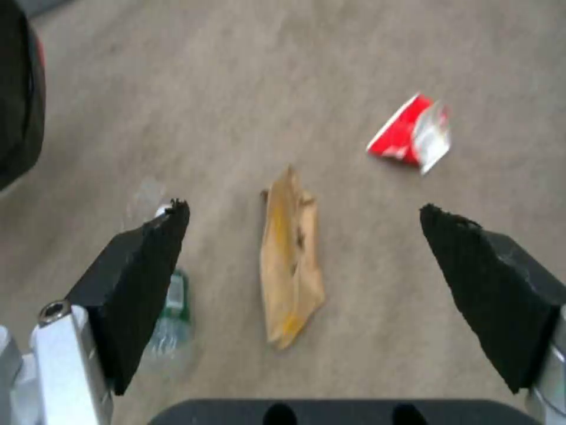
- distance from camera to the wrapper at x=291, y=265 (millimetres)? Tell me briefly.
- The z-distance from the camera to the wrapper at x=291, y=265 is 369 millimetres.
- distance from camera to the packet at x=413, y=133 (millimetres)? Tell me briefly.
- The z-distance from the camera to the packet at x=413, y=133 is 499 millimetres.
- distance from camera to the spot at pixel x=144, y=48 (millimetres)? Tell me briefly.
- The z-distance from the camera to the spot at pixel x=144, y=48 is 625 millimetres.
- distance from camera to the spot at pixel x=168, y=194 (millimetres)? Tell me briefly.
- The z-distance from the camera to the spot at pixel x=168, y=194 is 469 millimetres.
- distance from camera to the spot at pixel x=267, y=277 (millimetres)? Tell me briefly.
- The z-distance from the camera to the spot at pixel x=267, y=277 is 377 millimetres.
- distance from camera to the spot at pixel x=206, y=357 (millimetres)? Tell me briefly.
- The z-distance from the camera to the spot at pixel x=206, y=357 is 369 millimetres.
